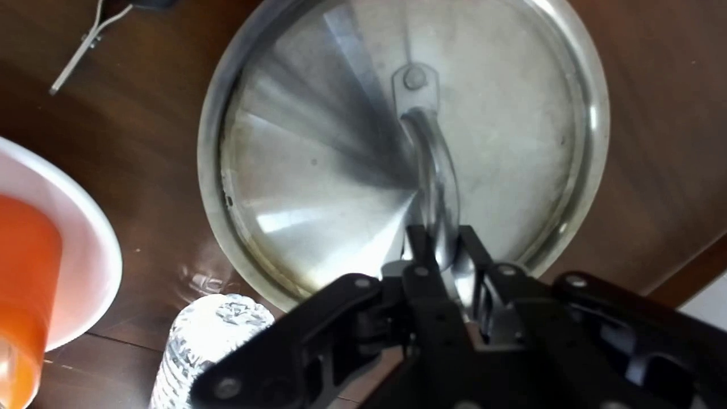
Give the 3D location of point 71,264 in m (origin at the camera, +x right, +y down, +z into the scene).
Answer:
(-0.152, 0.030, 0.216)

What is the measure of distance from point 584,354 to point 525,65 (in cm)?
13.2

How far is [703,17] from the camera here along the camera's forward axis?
0.271 meters

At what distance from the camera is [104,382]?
28.7 cm

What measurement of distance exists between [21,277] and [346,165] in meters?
0.140

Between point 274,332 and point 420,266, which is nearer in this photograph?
point 274,332

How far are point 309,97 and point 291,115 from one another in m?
0.011

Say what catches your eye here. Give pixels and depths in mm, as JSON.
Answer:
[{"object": "lid", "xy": [318, 170], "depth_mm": 186}, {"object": "arched metal handle", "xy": [435, 165], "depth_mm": 164}]

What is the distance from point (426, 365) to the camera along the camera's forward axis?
81 mm

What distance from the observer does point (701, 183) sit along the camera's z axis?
377 mm

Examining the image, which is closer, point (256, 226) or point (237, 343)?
point (256, 226)

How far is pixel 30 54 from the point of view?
0.172 m

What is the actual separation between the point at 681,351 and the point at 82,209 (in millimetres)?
217

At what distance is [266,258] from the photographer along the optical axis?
199 millimetres

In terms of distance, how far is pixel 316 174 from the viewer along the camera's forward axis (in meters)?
0.187

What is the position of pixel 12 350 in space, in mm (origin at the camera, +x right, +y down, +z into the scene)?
(-129, 53, 152)

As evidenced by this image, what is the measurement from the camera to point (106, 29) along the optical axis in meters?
0.175

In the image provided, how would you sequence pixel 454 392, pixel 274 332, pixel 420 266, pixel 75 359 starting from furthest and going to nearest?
pixel 75 359
pixel 420 266
pixel 274 332
pixel 454 392
